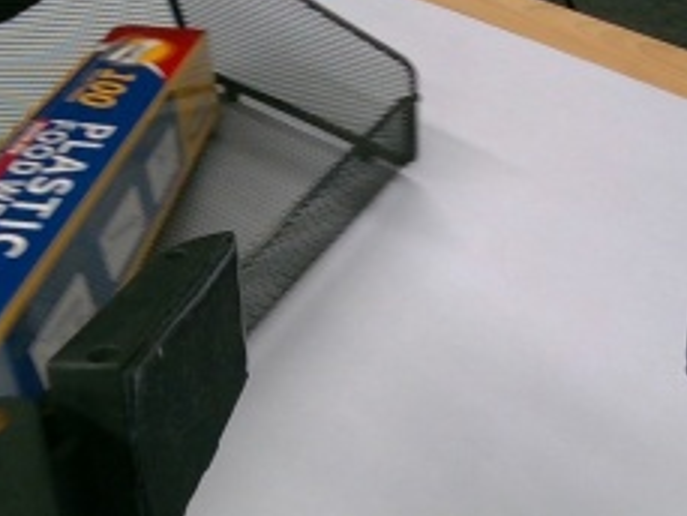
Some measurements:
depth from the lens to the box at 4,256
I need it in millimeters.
219 mm.
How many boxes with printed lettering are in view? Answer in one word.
One
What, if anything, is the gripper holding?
The gripper doesn't appear to be holding anything.
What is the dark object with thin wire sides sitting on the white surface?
A wire mesh tray
